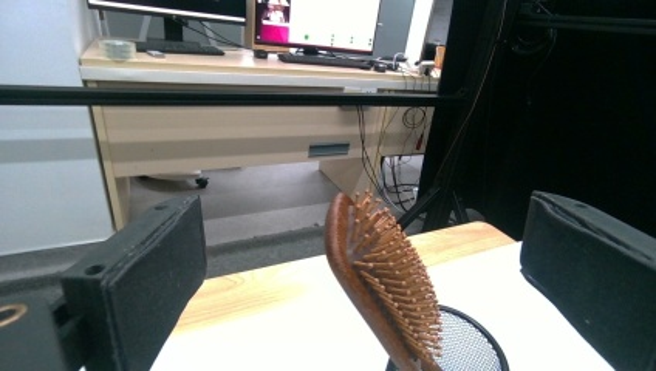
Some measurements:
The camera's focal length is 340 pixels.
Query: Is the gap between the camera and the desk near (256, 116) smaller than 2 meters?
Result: yes
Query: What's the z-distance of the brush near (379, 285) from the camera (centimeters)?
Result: 18.9 centimeters
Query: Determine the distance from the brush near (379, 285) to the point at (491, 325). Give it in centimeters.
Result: 30.5 centimeters
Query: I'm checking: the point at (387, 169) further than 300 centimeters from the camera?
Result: no
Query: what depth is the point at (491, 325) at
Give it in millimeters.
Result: 411 millimeters
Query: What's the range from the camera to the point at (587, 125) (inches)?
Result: 46.6 inches
